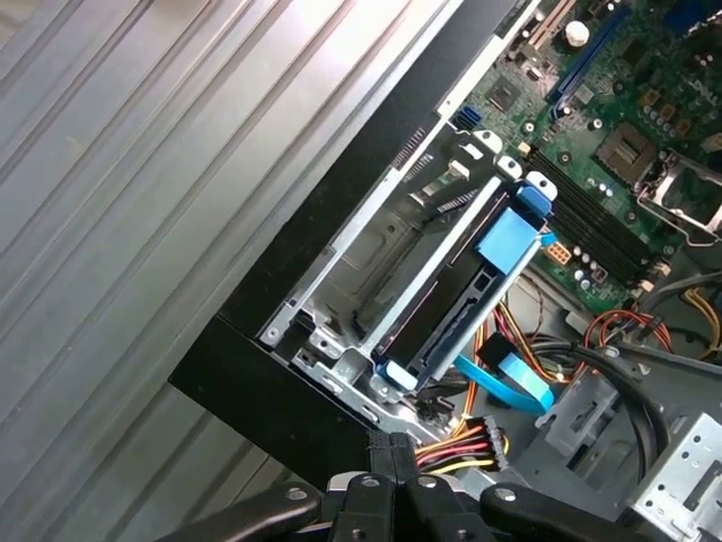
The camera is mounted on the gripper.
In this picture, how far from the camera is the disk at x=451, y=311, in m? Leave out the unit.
0.217
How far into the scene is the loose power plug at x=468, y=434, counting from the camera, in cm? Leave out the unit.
20.0
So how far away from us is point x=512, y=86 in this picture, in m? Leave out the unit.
0.353
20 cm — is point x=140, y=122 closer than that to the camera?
No.
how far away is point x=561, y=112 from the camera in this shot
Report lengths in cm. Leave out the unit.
35.0
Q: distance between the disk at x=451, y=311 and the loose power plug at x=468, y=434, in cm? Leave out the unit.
5.7
